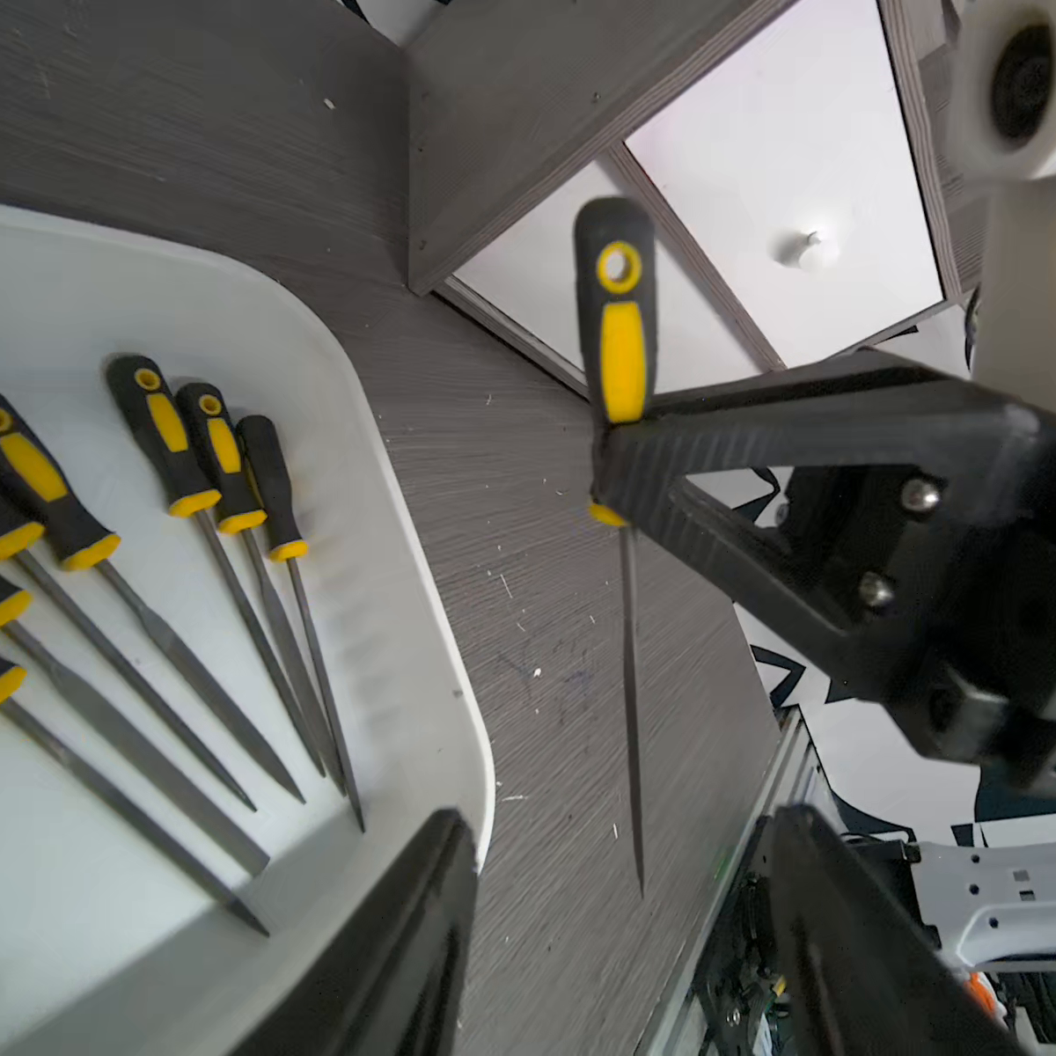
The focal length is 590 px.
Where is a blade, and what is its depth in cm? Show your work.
Location: (8, 709)
Edge pixels: (4, 703), (269, 932)
Size in the image = sqrt((269 - 4)^2 + (932 - 703)^2) = 350 px
True size ≈ 11.1 cm
Distance = focal length * true size / size in the image = 590 * 11.1 / 350 = 18.7 cm
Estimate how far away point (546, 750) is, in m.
0.377
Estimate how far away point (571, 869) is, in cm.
35.9
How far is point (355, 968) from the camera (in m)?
0.062
